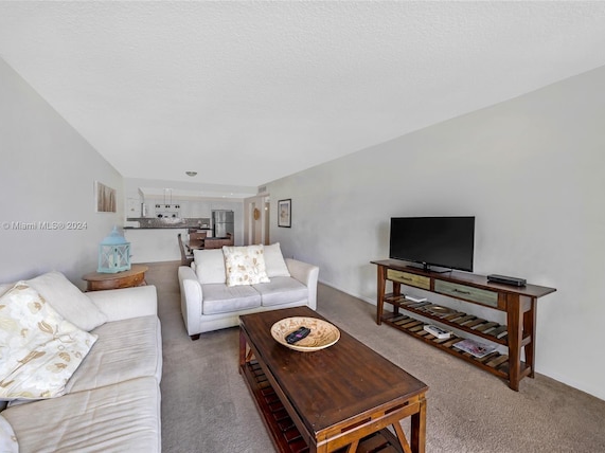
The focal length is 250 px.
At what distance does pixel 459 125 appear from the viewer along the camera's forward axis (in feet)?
8.38

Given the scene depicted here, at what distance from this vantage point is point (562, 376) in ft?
6.40

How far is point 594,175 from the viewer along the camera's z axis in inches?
71.8

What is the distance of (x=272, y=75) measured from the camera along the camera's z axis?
1717 millimetres

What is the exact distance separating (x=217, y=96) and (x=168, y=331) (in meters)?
2.31

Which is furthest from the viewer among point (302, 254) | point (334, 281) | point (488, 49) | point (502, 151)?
point (302, 254)

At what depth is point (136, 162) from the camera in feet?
13.2

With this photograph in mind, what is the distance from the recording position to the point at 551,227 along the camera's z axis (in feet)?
6.57

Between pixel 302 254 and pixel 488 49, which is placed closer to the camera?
pixel 488 49

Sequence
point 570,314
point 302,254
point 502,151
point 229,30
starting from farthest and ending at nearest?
point 302,254 → point 502,151 → point 570,314 → point 229,30

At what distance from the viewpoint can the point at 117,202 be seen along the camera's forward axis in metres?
4.53

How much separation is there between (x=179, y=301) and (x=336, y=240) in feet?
8.40

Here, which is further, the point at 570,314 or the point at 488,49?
the point at 570,314

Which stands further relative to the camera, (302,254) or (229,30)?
(302,254)

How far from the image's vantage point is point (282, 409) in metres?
1.46

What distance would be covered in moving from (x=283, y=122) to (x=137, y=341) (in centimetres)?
224

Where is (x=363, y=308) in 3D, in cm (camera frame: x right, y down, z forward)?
(78, 108, 329)

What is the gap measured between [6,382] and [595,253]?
3.35 m

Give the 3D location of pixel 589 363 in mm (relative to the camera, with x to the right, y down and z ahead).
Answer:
(1983, 955, 1837)

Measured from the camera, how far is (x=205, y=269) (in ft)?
9.25

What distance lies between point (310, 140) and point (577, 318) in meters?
2.86

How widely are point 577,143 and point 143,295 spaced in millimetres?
3424

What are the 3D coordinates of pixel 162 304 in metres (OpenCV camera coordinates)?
(-1.91, 1.06, 3.27)
